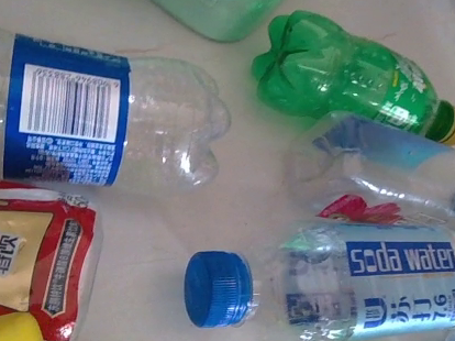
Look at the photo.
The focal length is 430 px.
[request] If I slice the image with a vertical cut through the gripper, which piece, left or right, would not contain the green bottle seen at column 353, row 75?
[reply] left
[request] Could a small rightward step, from the camera's view, help line the gripper up with the green bottle seen at column 353, row 75?
[reply] yes
